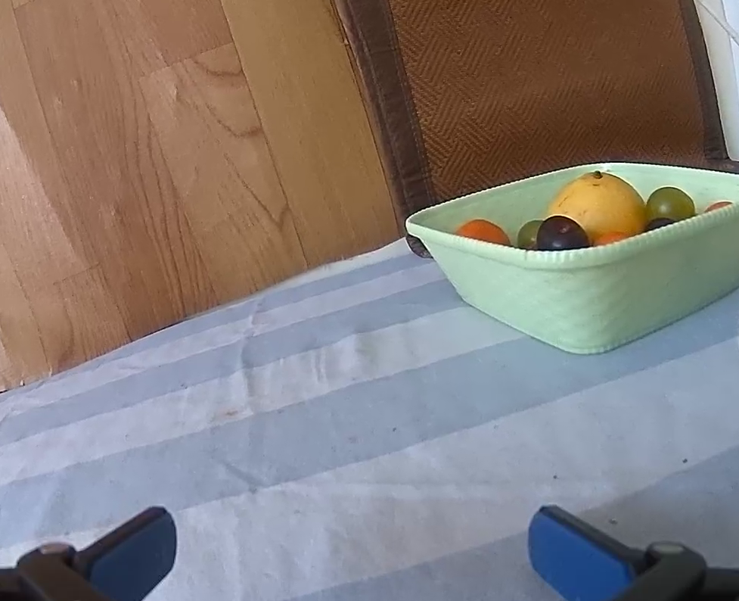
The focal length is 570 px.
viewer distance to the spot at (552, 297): 22.6 cm
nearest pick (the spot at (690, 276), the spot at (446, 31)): the spot at (690, 276)
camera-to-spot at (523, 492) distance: 17.2 cm
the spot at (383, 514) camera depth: 17.9 cm
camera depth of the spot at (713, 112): 52.2 cm
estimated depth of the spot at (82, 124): 43.4 cm
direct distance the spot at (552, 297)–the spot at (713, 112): 48.0 cm
